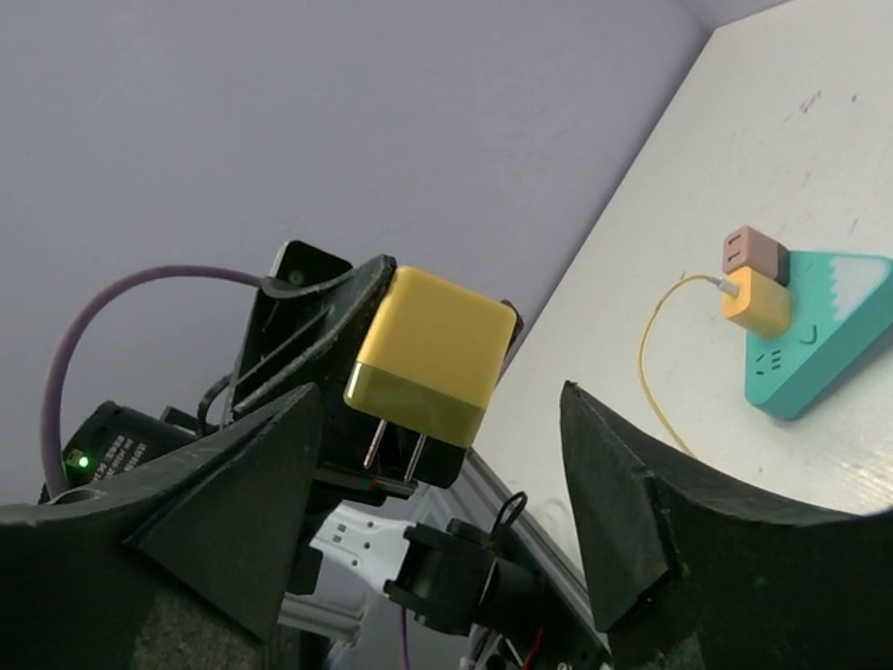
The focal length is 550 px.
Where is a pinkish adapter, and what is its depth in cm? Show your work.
Position in the image: (754, 251)
Edge pixels: (723, 247), (787, 259)
Apparent size = sqrt((787 - 723)^2 + (259 - 247)^2) = 65 px
Real size ≈ 5.0 cm
Depth = focal length * real size / apparent size = 550 * 5.0 / 65 = 42.3 cm
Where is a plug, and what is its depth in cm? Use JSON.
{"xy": [426, 356], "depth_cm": 15.6}
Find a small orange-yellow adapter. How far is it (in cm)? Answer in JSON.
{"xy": [756, 299], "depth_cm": 40.8}
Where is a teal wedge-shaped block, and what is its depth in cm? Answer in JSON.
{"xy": [823, 351], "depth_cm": 38.2}
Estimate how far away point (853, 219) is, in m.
0.456
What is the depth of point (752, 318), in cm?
41.1
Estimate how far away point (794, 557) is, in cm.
4.6
